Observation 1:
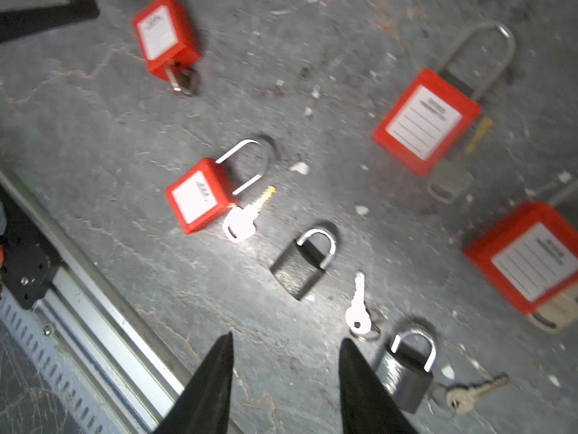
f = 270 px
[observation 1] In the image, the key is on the right.
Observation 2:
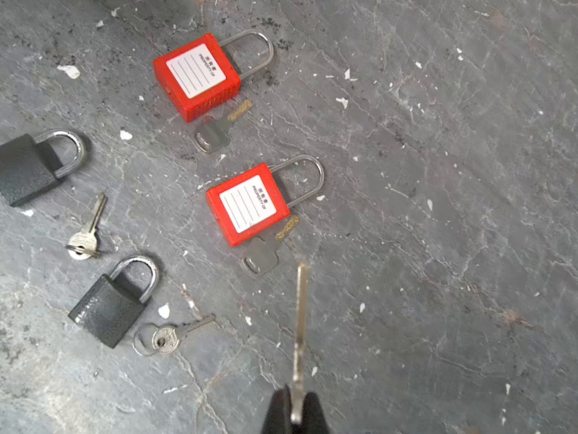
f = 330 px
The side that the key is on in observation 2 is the left.
